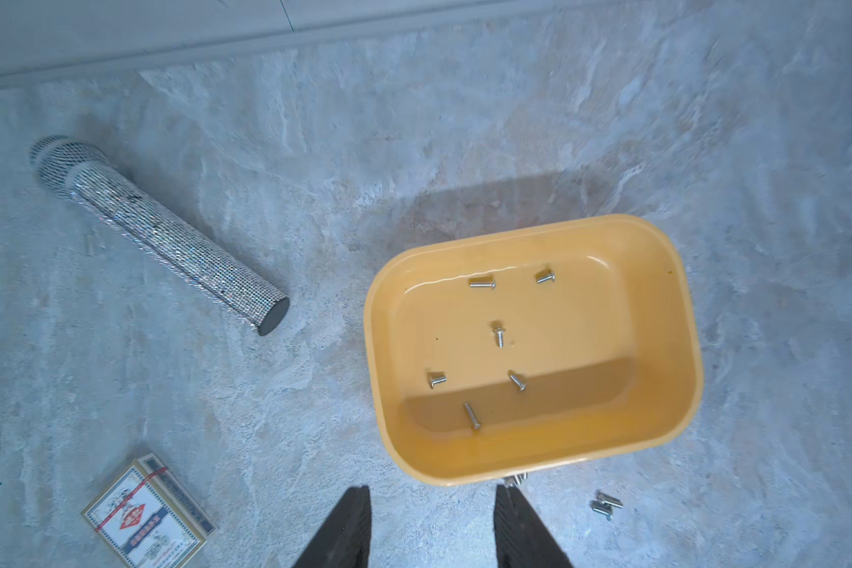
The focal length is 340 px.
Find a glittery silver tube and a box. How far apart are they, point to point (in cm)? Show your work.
Glittery silver tube: at (73, 169), depth ≈ 26.5 cm
Box: at (144, 515), depth ≈ 27.4 cm
Offset across the image ≈ 26.2 cm
Depth offset = 27.4 − 26.5 = 0.9 cm
Distance = √(offset across the image² + depth offset²) = √(26.2² + 0.9²) = 26.2 cm
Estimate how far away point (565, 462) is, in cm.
24.3
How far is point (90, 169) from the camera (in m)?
0.269
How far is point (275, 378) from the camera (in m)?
0.301
